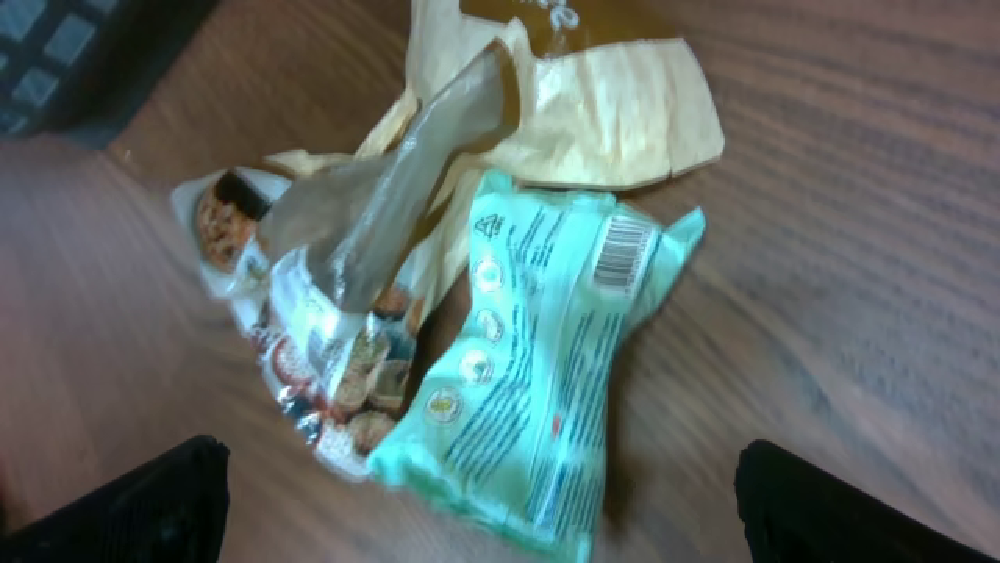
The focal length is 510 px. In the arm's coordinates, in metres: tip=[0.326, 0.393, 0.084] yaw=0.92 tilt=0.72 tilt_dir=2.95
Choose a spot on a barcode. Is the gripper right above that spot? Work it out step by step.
Barcode: at (624, 249)
Going straight down, the gripper lands at: (566, 437)
Offset right in the image ≈ 0.018 m
Offset up in the image ≈ 0.057 m
Image right, in the arm's axes = (cos(yaw), sin(yaw)) = (cos(0.92), sin(0.92)) = (0.606, 0.796)
Image up, in the arm's axes = (-sin(yaw), cos(yaw)) = (-0.796, 0.606)
Move = offset right · image right + offset up · image up = 0.018 · (0.606, 0.796) + 0.057 · (-0.796, 0.606) = (-0.034, 0.049) m
Goal = tip + move = (0.326, 0.393) + (-0.034, 0.049) = (0.292, 0.442) m
Distance to move = √((-0.034)² + 0.049²) = 0.060 m
Lined up (within 0.02 m)? 0.060 ≥ 0.02, so no
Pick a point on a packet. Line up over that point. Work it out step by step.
Packet: at (547, 360)
Going straight down, the gripper lands at: (566, 437)
Offset right in the image ≈ -0.006 m
Offset up in the image ≈ 0.022 m
Image right, in the arm's axes = (cos(yaw), sin(yaw)) = (cos(0.92), sin(0.92)) = (0.606, 0.796)
Image up, in the arm's axes = (-sin(yaw), cos(yaw)) = (-0.796, 0.606)
Move = offset right · image right + offset up · image up = -0.006 · (0.606, 0.796) + 0.022 · (-0.796, 0.606) = (-0.021, 0.009) m
Goal = tip + move = (0.326, 0.393) + (-0.021, 0.009) = (0.305, 0.402) m
Distance to move = √((-0.021)² + 0.009²) = 0.023 m
Lined up before moving (within 0.02 m)? 0.023 ≥ 0.02, so no
